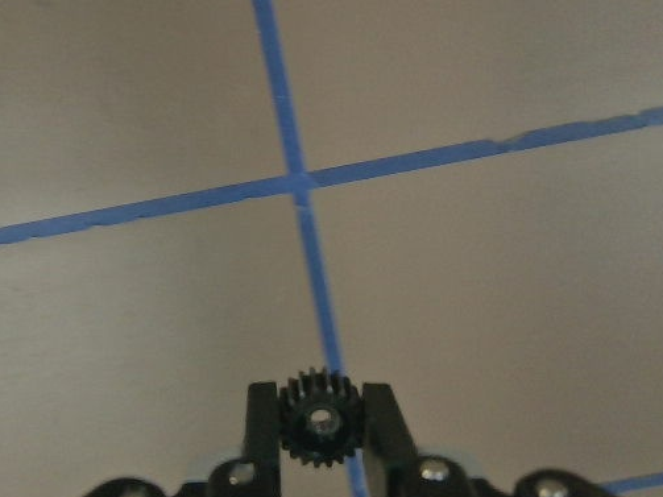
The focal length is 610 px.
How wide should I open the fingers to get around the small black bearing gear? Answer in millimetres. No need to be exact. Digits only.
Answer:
18
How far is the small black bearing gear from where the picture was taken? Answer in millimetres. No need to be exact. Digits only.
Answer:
145
